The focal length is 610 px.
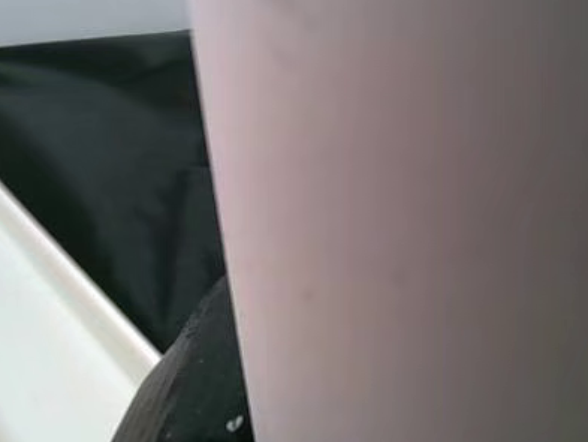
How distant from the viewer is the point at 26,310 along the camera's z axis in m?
0.236

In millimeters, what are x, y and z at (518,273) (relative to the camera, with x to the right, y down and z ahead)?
(18, 4, 47)

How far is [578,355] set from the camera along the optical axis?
0.164ft

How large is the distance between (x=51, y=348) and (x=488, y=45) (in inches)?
8.39

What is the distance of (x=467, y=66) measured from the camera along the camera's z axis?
40 millimetres

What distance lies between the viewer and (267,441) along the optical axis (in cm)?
5.8

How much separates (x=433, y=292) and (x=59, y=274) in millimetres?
225

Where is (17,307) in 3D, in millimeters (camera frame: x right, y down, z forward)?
(-101, 32, 237)

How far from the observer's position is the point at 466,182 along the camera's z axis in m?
0.044

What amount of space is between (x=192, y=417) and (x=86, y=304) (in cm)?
18.6

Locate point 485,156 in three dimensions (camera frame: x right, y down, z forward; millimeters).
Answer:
(14, -5, 43)

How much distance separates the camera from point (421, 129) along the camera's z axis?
43 mm

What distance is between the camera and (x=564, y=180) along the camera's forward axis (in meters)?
0.043

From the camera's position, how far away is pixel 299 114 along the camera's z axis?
0.046 meters

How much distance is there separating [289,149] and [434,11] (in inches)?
0.61

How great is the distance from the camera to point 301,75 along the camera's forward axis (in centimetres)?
4.5
